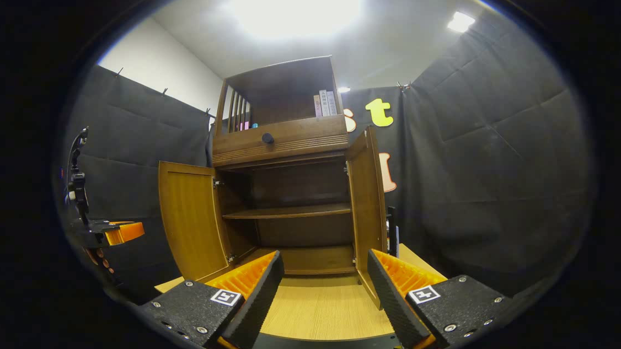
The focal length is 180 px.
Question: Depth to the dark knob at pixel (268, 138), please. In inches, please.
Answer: 23.2 inches, roughly.

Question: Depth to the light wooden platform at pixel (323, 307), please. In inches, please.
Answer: 17.3 inches, roughly.

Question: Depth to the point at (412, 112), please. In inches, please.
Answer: 44.2 inches, roughly.

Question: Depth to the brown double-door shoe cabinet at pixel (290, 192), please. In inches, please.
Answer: 38.1 inches, roughly.

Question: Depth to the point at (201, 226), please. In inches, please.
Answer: 20.7 inches, roughly.

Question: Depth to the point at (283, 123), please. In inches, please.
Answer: 24.8 inches, roughly.

